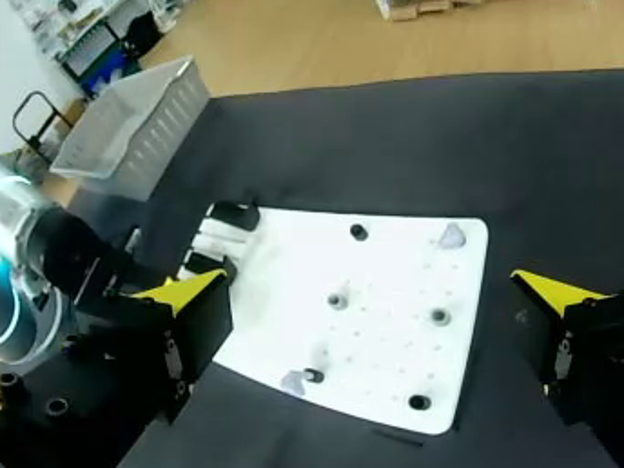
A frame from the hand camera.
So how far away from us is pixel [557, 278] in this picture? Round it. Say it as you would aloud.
twenty-two centimetres
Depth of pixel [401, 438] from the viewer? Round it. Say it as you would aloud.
twenty-three centimetres
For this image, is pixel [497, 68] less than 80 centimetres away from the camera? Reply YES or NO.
NO
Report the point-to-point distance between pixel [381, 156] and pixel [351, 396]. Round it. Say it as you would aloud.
twenty-two centimetres
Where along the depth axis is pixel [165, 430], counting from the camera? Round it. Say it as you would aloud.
thirty-three centimetres
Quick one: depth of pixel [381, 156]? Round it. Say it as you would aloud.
thirty-six centimetres
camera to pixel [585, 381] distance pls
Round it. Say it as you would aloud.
six centimetres
